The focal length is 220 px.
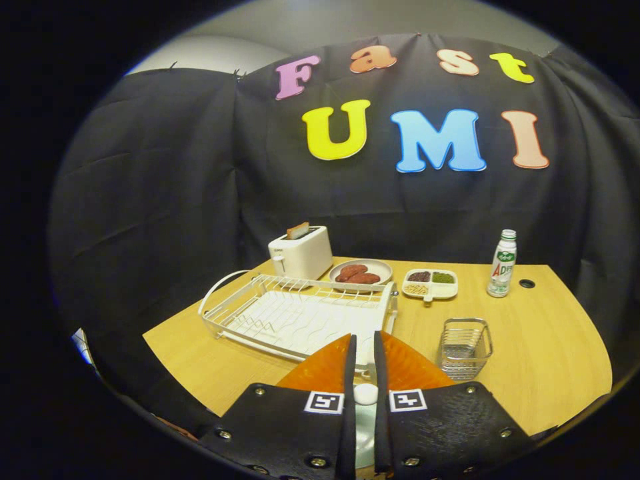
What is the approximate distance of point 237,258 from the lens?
109.6 cm

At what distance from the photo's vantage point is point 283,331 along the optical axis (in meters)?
0.451

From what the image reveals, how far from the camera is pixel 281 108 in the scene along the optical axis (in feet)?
2.825

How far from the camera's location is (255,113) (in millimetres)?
887

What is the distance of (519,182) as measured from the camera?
1.733 ft

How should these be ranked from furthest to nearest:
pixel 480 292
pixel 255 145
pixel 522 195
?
pixel 255 145
pixel 522 195
pixel 480 292

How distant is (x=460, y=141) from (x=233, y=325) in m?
0.991

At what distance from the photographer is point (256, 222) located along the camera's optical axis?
3.538 feet

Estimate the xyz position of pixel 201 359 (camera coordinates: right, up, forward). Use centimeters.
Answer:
(-29.2, -29.6, 37.0)

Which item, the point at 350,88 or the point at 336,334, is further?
the point at 350,88

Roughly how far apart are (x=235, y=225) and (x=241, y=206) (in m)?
0.113

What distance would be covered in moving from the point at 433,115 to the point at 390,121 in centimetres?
17.4

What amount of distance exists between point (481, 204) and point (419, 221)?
255mm

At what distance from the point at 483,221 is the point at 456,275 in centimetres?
31.2

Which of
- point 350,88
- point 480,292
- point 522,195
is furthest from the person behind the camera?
point 350,88

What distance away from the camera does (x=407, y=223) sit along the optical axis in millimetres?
790

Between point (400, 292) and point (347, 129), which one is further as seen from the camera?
point (347, 129)

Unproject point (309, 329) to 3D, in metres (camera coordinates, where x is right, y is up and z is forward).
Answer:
(-0.031, -0.222, 0.442)

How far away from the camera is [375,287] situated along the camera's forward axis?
0.470 meters

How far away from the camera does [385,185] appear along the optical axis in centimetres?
78.7

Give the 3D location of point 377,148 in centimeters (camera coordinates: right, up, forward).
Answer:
(20.1, 40.9, 75.6)

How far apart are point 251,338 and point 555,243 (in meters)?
1.087
